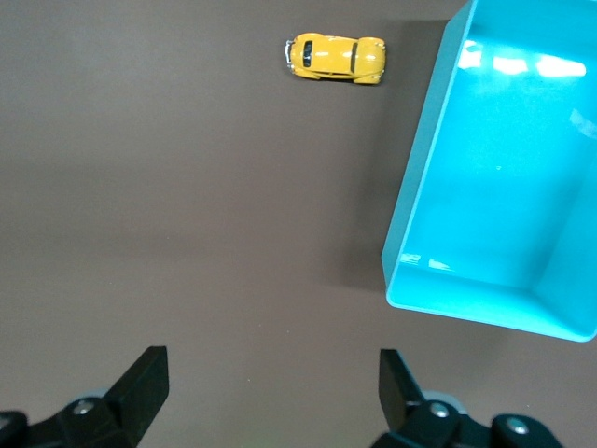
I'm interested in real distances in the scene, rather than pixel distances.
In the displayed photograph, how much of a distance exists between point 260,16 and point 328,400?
55.0 cm

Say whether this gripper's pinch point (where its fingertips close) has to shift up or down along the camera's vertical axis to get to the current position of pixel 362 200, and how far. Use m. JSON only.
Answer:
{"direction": "up", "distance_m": 0.092}

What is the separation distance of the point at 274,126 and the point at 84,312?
0.40 meters

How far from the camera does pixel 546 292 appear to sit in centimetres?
46.4

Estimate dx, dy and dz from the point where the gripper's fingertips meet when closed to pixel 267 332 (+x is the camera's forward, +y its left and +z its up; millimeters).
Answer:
(373, 39, -100)

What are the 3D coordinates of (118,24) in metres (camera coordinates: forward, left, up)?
(0.413, 0.210, 0.232)

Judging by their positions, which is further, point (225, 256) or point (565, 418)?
point (565, 418)

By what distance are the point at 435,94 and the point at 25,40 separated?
1.559 feet

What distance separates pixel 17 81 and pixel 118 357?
410mm

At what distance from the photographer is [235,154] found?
1.493 feet

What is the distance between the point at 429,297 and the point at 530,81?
276 millimetres

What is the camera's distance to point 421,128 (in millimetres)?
410

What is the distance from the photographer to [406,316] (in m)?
0.52

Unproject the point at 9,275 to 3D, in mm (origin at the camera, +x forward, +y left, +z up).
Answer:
(526, 428, -74)

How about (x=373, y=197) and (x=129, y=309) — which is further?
(x=129, y=309)

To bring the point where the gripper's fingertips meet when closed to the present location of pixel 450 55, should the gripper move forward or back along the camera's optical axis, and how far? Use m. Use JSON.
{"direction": "forward", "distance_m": 0.184}

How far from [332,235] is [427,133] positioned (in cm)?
18.0

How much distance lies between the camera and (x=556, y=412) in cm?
55.8

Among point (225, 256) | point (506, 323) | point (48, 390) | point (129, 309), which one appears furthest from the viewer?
point (48, 390)

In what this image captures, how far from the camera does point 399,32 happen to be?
0.41 meters

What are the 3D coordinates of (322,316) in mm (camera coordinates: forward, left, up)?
(524, -31, -133)

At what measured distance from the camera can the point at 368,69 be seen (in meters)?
0.40

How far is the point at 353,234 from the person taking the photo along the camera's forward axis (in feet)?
1.58

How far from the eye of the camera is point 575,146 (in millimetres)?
430

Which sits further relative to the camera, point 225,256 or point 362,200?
point 225,256

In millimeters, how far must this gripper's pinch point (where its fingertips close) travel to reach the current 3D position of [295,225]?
323

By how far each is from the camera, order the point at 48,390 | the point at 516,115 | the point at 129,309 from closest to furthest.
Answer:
1. the point at 516,115
2. the point at 129,309
3. the point at 48,390
